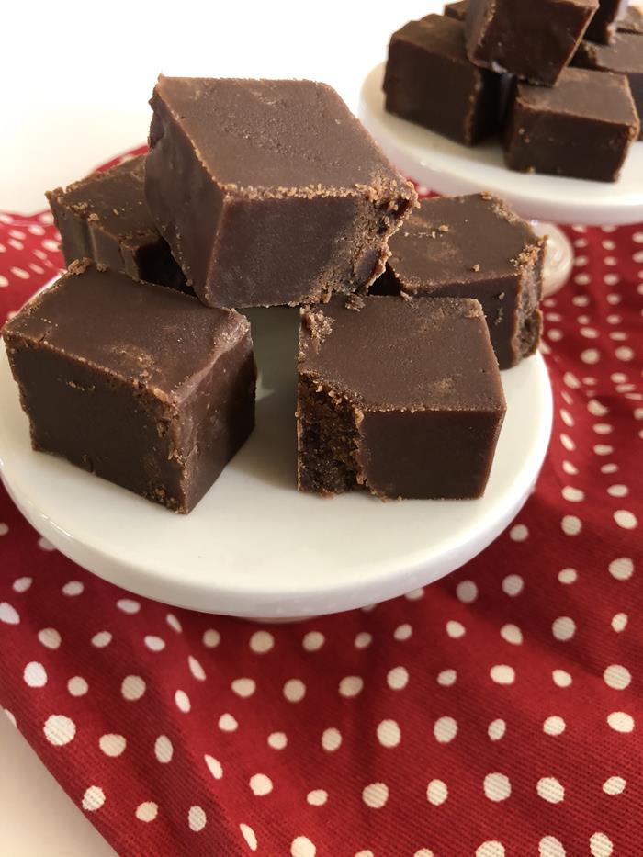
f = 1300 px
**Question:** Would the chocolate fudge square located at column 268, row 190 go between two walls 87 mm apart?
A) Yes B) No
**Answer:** A) Yes

